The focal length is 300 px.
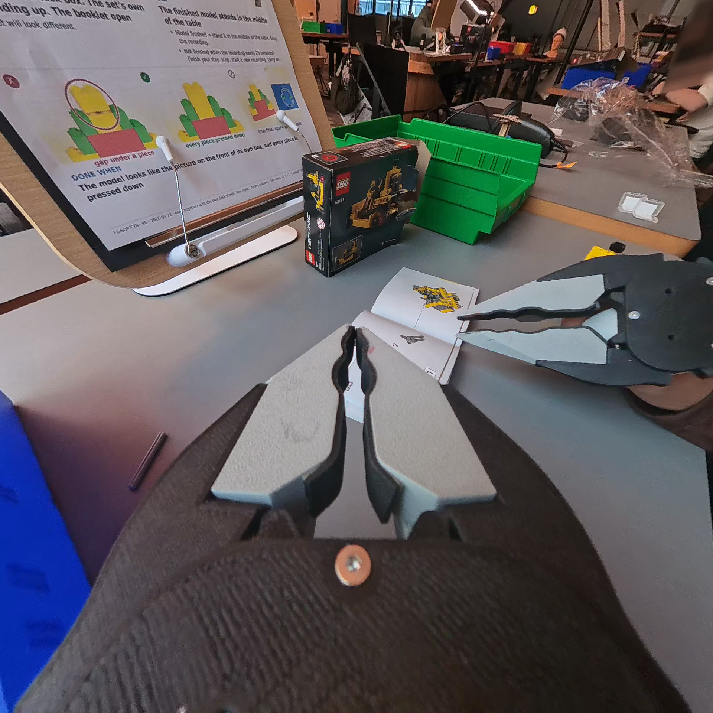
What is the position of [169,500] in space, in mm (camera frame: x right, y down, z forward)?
(-39, 30, 63)

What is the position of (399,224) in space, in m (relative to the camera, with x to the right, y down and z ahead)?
(0.060, -0.186, 0.420)

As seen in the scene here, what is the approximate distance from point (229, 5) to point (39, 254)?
349 millimetres

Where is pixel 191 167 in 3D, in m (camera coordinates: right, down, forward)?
(-0.148, -0.170, 0.269)

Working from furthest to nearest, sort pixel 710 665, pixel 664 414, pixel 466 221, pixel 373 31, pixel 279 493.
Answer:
pixel 373 31 > pixel 466 221 > pixel 664 414 > pixel 710 665 > pixel 279 493

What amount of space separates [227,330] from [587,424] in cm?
33.8

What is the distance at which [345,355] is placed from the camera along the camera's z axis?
0.11m

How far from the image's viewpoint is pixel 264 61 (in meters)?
0.32

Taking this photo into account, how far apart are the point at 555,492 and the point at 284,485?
59mm

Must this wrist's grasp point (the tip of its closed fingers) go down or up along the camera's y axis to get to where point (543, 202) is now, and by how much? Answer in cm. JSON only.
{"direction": "up", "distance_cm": 26.3}

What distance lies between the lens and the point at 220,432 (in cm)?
7.9

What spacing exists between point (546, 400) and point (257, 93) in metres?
0.42

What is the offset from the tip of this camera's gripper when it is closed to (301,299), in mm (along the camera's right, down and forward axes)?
(-63, -50, 189)

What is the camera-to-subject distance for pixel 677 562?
187 millimetres

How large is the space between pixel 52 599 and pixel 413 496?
160 millimetres

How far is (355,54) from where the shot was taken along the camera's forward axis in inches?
116.71

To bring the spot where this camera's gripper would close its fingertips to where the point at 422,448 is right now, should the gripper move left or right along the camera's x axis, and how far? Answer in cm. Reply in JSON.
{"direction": "right", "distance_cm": 1.7}

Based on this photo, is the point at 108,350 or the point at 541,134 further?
the point at 541,134

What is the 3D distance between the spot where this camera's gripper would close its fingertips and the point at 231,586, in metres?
0.12

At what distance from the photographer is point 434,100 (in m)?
1.08

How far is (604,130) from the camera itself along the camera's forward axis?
32.29 inches

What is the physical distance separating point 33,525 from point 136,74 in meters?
0.32

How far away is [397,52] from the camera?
2.688 ft

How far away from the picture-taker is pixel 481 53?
3140 millimetres

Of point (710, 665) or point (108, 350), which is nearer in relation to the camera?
point (710, 665)

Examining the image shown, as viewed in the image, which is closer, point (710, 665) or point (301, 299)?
point (710, 665)

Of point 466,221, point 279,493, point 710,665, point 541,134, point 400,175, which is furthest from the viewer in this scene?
point 541,134
